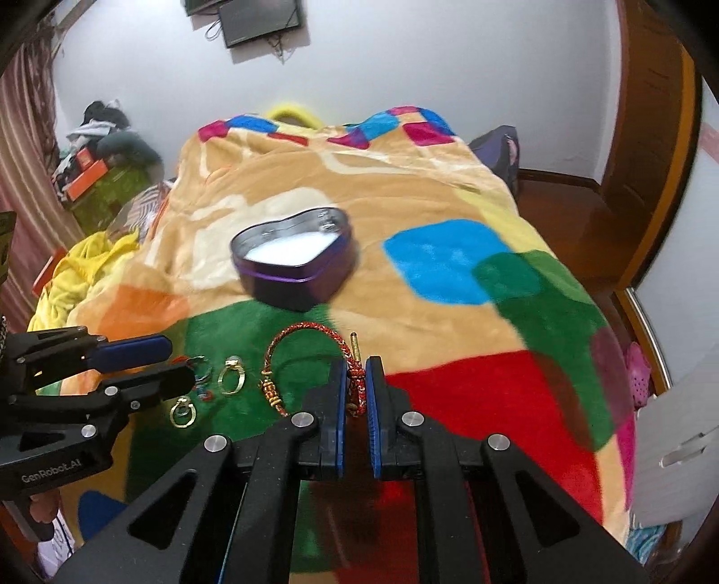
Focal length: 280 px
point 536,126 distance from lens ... 1132 mm
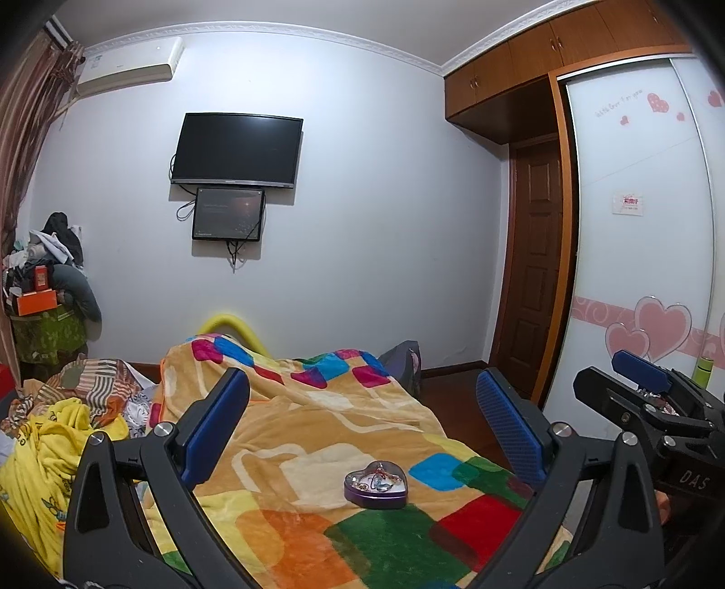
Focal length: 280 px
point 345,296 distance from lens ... 1743 mm
